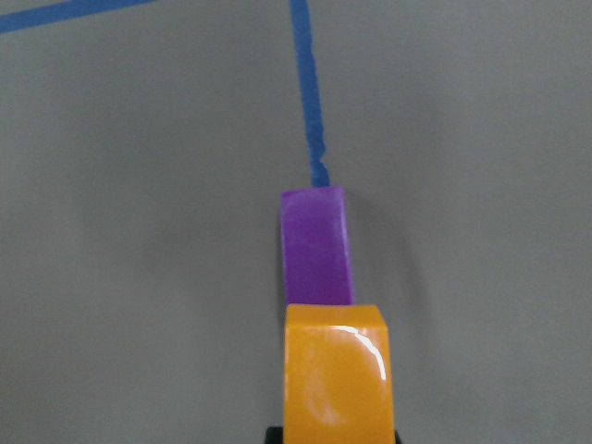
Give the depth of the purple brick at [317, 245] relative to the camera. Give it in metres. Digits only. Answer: 0.202
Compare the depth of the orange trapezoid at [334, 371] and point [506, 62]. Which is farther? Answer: point [506, 62]
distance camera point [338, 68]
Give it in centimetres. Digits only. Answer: 22.5
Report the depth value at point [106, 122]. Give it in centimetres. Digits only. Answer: 24.5
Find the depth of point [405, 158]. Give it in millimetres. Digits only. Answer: 224
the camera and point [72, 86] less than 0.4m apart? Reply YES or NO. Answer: YES.
